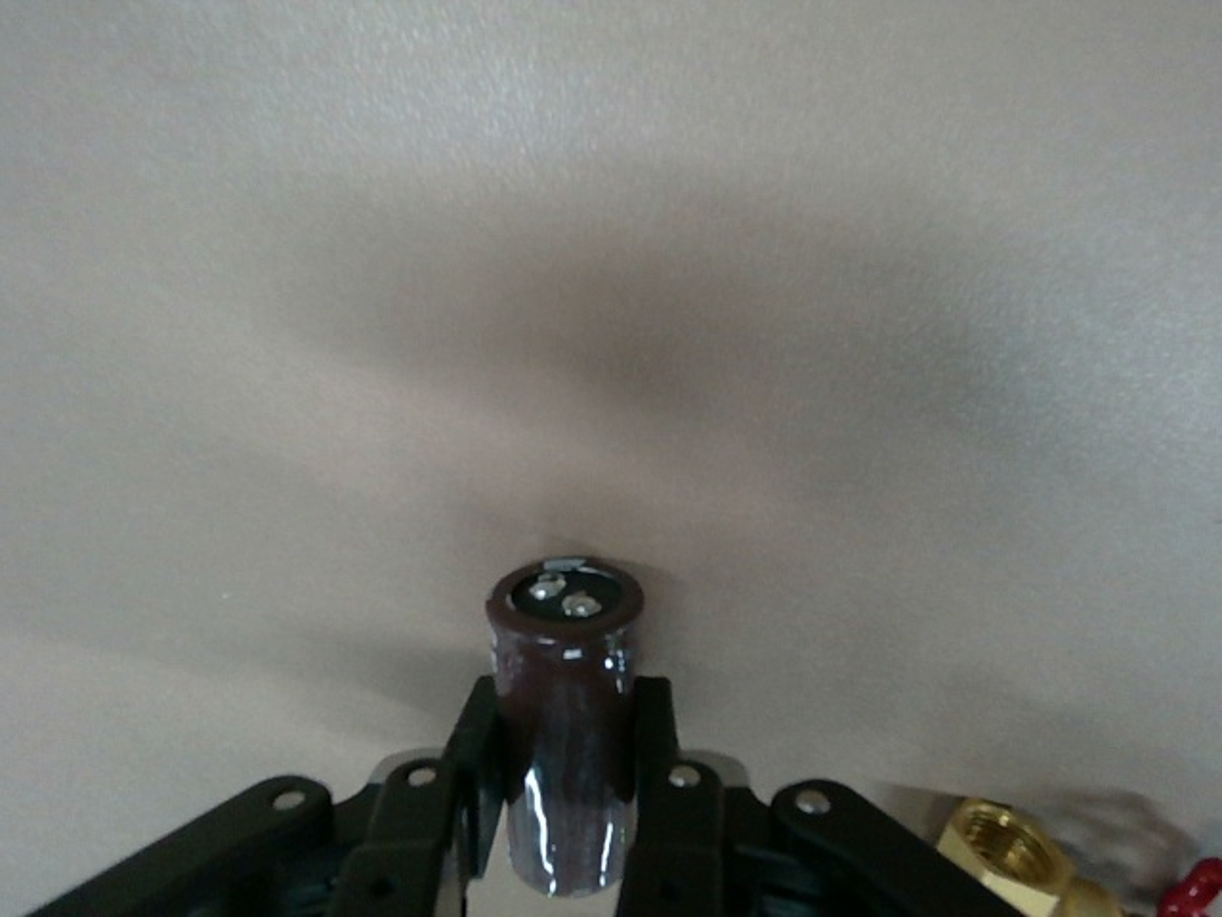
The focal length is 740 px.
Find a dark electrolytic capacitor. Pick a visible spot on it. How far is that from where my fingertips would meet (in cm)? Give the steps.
Where the fingertips would meet: pixel (570, 746), depth ≈ 16.4 cm
Dark electrolytic capacitor: pixel (568, 640), depth ≈ 12.7 cm
Forward = object depth − fingertip depth = 12.7 − 16.4 = -3.7 cm
Right of the fingertips ≈ 0.2 cm
Down from the fingertips ≈ -3.2 cm
Distance = √(forward² + right² + down²) = √((-3.7)² + 0.2² + (-3.2)²) = 4.9 cm
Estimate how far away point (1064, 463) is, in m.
0.148
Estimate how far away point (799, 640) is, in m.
0.162
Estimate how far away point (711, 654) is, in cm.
16.4
